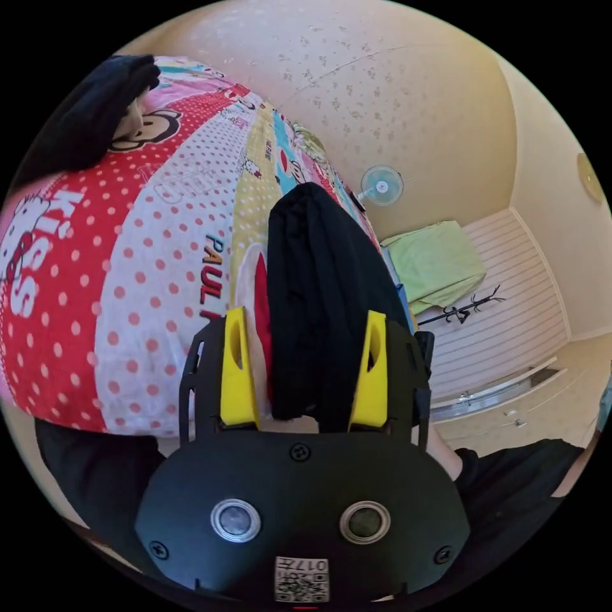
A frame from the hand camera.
The surface at <378, 212> sits 1799 millimeters from the camera.
Comparing the small fan at <380, 186> and the green cloth at <437, 262>, the more distant object is the green cloth.
The Euclidean distance from the small fan at <380, 186> to the surface at <449, 197> measures 1138 millimeters.
